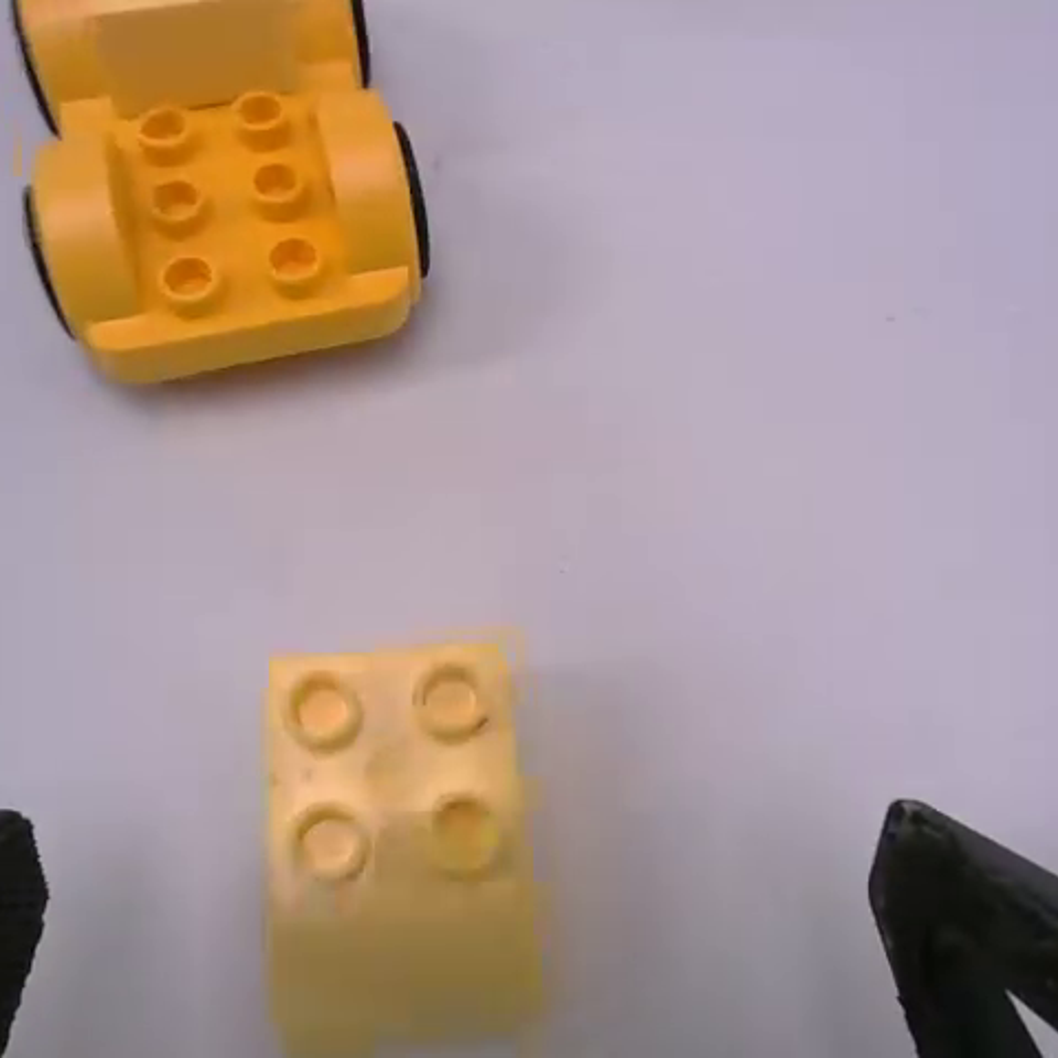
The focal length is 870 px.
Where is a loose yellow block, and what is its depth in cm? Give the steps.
Location: (402, 882)
Endpoints: (266, 862), (527, 839)
Size in pixels = √((527 - 266)² + (862 - 839)²) = 262 px
Real size ≈ 3.1 cm
Distance from the camera = focal length · real size / size in pixels = 870 · 3.1 / 262 = 10.3 cm
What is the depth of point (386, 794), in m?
0.10
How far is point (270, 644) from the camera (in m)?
0.13
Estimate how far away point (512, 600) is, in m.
0.14
